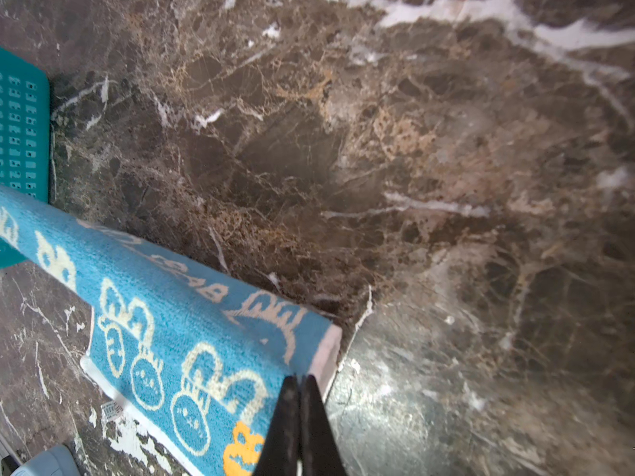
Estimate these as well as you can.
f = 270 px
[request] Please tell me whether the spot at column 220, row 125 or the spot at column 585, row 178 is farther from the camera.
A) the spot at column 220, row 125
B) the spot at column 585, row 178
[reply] A
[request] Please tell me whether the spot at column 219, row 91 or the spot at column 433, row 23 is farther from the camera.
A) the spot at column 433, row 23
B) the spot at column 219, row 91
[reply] B
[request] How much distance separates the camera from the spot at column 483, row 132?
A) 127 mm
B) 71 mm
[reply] A
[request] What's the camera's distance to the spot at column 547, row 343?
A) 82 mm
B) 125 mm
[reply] B
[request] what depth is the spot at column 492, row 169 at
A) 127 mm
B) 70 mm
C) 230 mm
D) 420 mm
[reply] A
